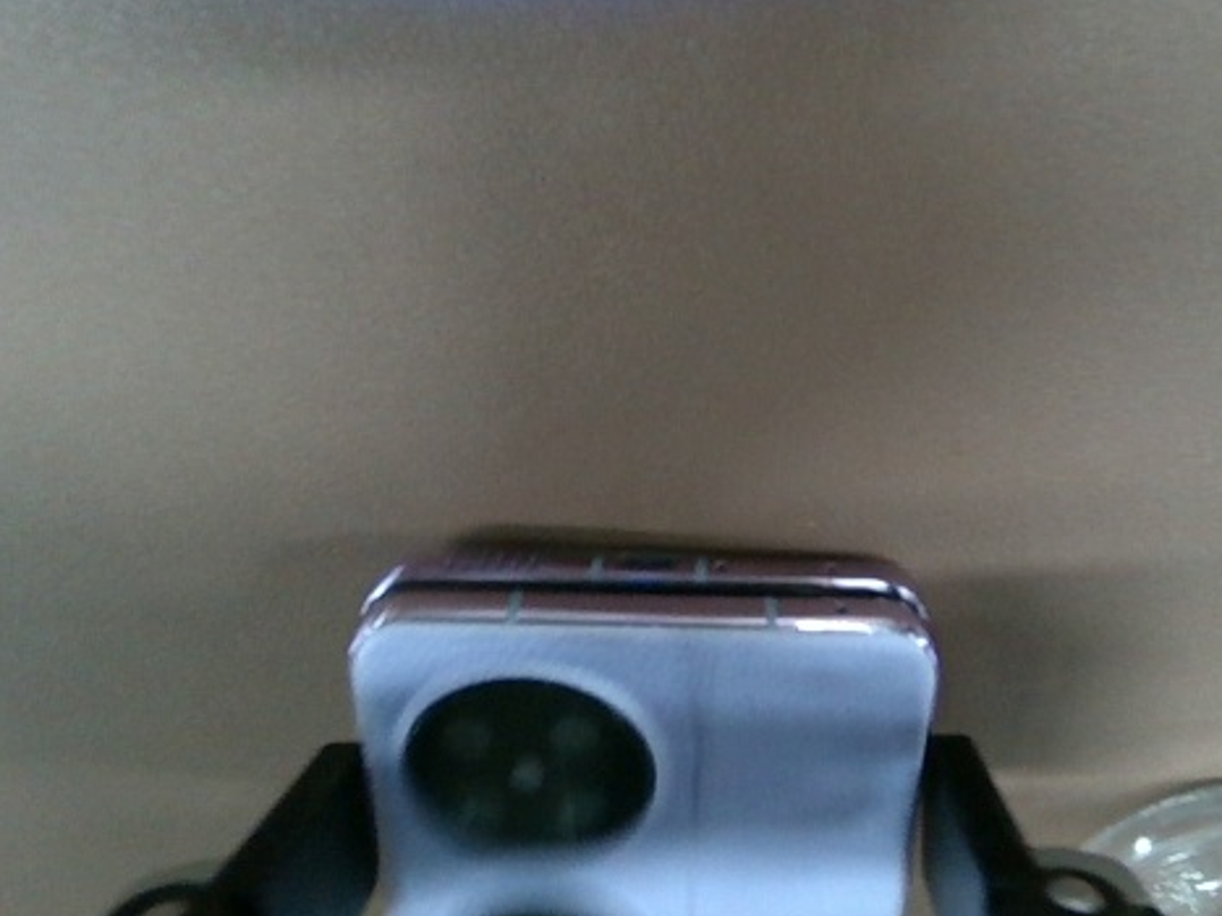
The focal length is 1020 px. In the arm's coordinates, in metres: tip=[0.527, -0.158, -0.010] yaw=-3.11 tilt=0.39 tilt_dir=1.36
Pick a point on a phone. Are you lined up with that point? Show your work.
Phone: pixel (642, 755)
Where the gripper would land: (648, 762)
Offset right in the image ≈ 0.004 m
Offset up in the image ≈ 0.029 m
Image right, in the arm's axes = (cos(yaw), sin(yaw)) = (cos(-3.11), sin(-3.11)) = (-1.000, -0.032)
Image up, in the arm's axes = (-sin(yaw), cos(yaw)) = (0.032, -1.000)
Move = offset right * image right + offset up * image up = 0.004 * (-1.000, -0.032) + 0.029 * (0.032, -1.000) = (-0.003, -0.029) m
Goal = tip + move = (0.527, -0.158) + (-0.003, -0.029) = (0.524, -0.187) m
Distance to move = sqrt((-0.003)^2 + (-0.029)^2) = 0.029 m
Lined up (within 0.02 m)? 0.029 >= 0.02, so no
